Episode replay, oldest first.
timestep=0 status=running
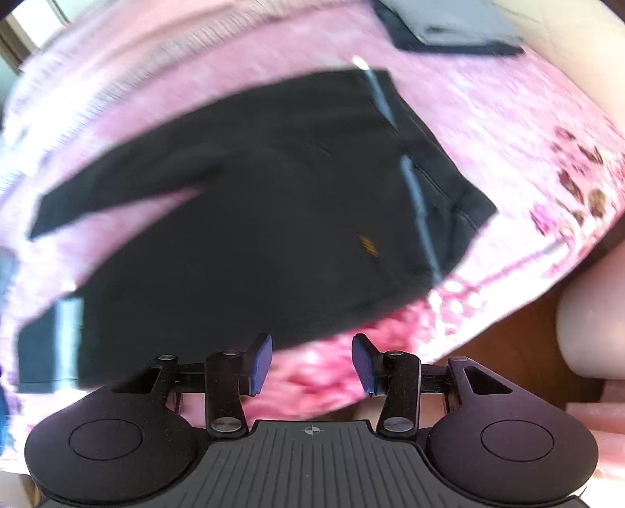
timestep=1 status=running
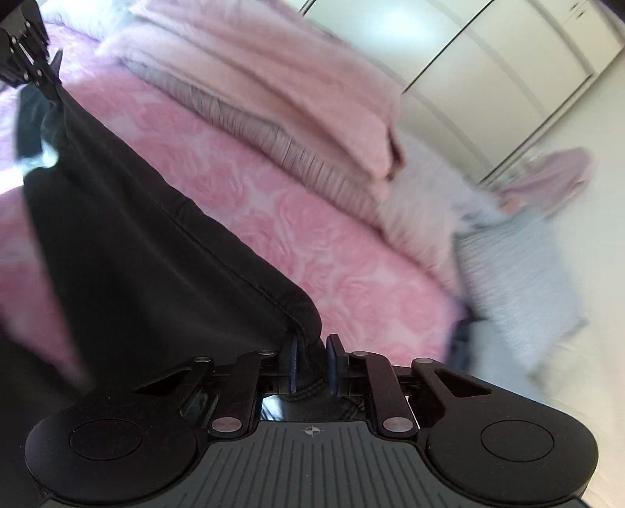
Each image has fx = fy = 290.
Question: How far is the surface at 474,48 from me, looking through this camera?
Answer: 128.5 centimeters from the camera.

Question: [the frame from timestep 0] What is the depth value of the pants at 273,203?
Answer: Somewhere near 33.8 centimeters.

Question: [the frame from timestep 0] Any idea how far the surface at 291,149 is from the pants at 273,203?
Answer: I get 10.3 centimeters.

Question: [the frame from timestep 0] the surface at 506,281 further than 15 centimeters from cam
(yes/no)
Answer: Yes.

